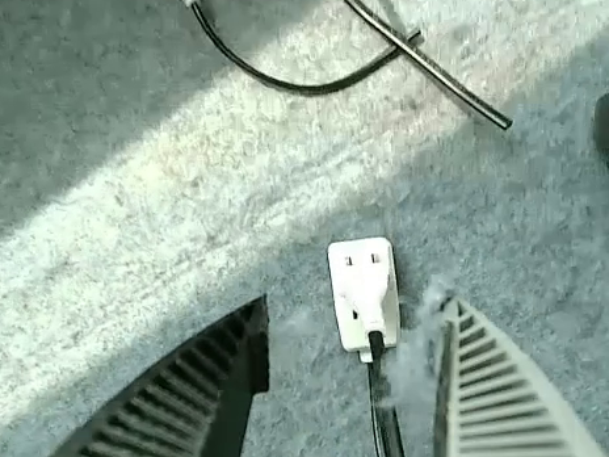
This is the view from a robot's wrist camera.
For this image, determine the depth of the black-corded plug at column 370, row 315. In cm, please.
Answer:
about 27 cm
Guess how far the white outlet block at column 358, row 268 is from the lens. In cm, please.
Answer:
about 28 cm
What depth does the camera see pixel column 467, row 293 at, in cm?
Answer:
about 28 cm
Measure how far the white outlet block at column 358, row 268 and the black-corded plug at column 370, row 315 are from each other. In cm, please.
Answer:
about 2 cm
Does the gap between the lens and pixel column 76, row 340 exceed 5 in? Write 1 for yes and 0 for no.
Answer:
1
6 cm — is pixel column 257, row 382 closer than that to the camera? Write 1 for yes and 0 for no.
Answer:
0
